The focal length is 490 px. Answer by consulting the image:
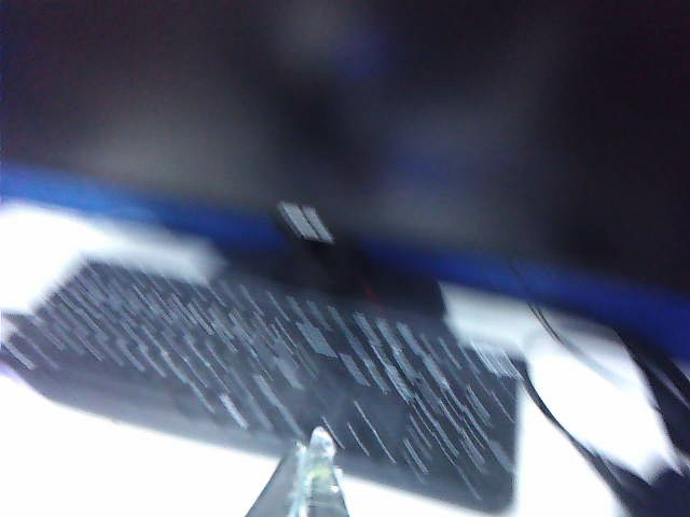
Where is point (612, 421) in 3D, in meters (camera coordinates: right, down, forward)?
(0.223, 0.140, 0.420)

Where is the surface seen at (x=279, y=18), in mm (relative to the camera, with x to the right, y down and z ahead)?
(-42, -139, 288)

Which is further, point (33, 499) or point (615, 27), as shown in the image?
point (33, 499)

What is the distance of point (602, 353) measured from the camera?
48.8 cm

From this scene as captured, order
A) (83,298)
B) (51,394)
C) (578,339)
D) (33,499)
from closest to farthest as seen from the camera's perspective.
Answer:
(33,499), (51,394), (83,298), (578,339)

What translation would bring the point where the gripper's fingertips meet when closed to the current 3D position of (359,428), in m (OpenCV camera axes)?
(0.015, 0.090, 0.269)

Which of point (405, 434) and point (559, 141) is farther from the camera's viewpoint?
point (405, 434)

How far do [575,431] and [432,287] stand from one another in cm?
19.5

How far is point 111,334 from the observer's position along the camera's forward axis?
41.7 centimetres

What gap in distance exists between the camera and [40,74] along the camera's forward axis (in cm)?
35.3

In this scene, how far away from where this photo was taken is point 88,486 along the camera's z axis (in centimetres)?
33.5

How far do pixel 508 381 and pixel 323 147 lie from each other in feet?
0.794

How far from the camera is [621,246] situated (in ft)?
1.054

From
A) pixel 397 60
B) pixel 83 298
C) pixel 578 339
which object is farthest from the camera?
pixel 578 339

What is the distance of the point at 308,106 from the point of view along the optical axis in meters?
0.316

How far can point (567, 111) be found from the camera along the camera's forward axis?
27.8 cm

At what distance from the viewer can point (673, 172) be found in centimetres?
28.5

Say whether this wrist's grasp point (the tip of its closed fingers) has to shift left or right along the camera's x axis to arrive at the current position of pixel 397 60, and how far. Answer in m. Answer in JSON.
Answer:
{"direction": "right", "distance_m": 0.036}

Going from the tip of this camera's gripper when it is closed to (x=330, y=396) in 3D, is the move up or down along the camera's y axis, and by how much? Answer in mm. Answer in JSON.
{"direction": "down", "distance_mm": 72}

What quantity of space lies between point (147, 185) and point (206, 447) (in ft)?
0.676

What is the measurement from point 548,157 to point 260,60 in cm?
18.6

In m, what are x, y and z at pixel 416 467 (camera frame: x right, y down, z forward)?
(0.046, 0.148, 0.346)

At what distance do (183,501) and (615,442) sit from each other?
1.103ft

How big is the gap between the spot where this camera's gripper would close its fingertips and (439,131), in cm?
24.7

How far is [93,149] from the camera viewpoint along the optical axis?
0.382 meters

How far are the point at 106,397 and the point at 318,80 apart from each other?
282 mm

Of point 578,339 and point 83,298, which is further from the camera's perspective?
point 578,339
